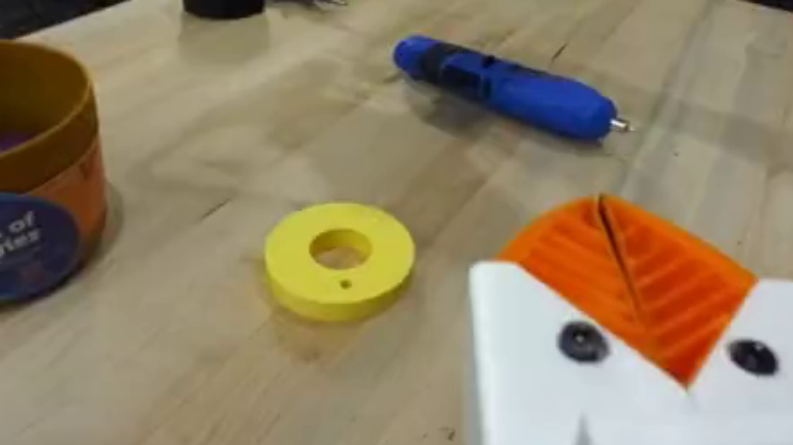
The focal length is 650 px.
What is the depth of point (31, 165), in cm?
30.9
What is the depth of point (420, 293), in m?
0.387
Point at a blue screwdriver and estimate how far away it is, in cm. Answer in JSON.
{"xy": [554, 102], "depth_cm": 52.7}
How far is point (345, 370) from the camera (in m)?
0.338
